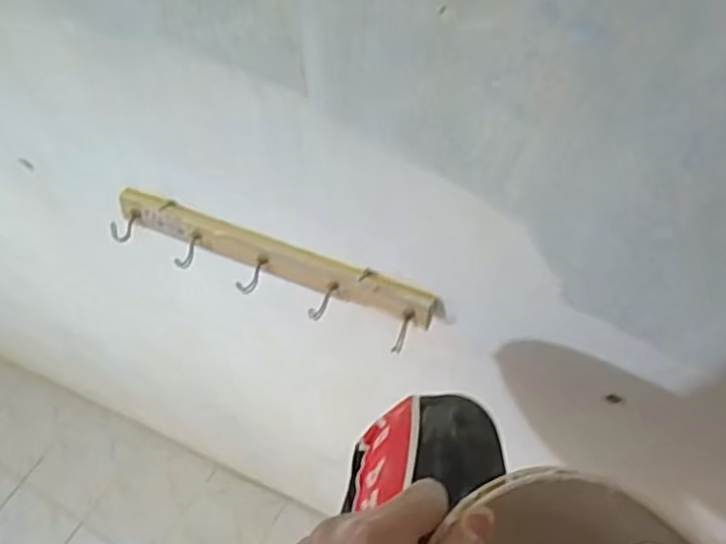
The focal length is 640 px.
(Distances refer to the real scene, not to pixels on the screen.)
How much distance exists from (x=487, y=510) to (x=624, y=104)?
24.4 centimetres

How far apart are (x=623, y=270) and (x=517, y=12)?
0.776 ft

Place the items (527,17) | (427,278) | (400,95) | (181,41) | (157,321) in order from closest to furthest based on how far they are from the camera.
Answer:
(527,17) < (400,95) < (181,41) < (427,278) < (157,321)

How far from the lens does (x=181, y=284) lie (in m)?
2.473

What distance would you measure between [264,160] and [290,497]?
2148 millimetres

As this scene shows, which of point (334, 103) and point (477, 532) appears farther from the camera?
point (334, 103)

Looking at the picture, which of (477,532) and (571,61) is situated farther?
(571,61)

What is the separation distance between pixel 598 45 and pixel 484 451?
351 mm

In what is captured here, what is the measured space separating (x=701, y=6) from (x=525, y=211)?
7.93 inches

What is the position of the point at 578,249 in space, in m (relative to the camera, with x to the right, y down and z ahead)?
(0.171, -0.018, 0.497)

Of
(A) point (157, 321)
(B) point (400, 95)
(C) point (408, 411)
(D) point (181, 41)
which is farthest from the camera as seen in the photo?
(A) point (157, 321)

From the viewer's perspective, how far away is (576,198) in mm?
452

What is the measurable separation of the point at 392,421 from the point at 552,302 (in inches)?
7.21

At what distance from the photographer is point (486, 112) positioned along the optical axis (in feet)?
1.397

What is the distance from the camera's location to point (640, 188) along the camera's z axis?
0.420 metres

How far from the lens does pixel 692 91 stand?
0.347 metres

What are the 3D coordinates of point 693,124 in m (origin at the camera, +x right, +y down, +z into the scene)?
(0.192, -0.086, 0.363)

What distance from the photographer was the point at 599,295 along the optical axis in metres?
0.535

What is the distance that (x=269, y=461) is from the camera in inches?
99.93

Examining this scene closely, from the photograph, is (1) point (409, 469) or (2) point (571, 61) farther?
(1) point (409, 469)

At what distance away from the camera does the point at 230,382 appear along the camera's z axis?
2.528m

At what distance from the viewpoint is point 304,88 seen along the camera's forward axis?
1.621ft

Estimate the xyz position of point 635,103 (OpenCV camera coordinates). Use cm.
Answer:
(16.1, -9.9, 36.9)
